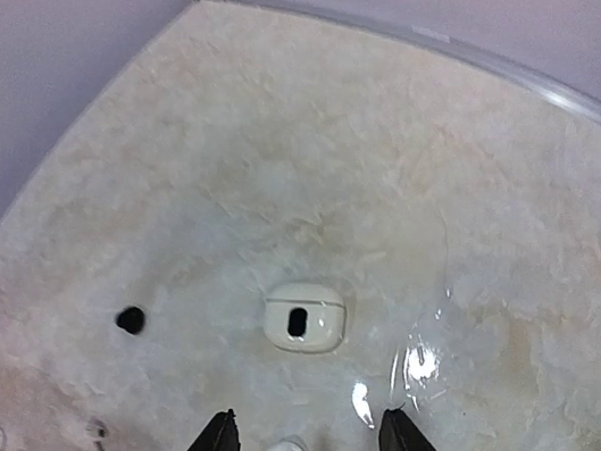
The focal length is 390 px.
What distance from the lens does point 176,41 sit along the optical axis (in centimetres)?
46.8

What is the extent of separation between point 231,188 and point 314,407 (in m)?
0.191

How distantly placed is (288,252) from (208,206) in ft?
0.289

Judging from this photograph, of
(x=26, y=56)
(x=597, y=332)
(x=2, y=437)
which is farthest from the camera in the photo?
(x=26, y=56)

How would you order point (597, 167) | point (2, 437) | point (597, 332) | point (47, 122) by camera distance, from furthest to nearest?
1. point (47, 122)
2. point (2, 437)
3. point (597, 167)
4. point (597, 332)

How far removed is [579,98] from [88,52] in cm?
61.3

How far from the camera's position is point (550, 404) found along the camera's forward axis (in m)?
0.192

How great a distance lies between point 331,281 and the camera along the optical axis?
0.270m

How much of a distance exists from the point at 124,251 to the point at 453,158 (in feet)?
0.975

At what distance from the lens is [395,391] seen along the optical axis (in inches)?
8.90

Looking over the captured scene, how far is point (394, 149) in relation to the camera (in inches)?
11.90

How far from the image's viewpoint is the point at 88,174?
0.400m

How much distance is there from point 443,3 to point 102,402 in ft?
1.585

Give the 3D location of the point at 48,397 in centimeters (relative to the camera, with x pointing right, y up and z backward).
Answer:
(-24.1, -16.3, -29.1)

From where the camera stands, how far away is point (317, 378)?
0.243 metres

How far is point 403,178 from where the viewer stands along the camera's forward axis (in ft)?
0.946

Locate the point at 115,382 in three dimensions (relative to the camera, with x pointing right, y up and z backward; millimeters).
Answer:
(-155, -130, -280)

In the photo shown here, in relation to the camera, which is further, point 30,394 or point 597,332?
point 30,394

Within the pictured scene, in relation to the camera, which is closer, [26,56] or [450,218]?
[450,218]

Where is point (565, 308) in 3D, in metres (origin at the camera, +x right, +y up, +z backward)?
(0.177, -0.055, -0.214)

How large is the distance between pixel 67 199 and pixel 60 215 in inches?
0.81

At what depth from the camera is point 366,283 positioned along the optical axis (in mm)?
263
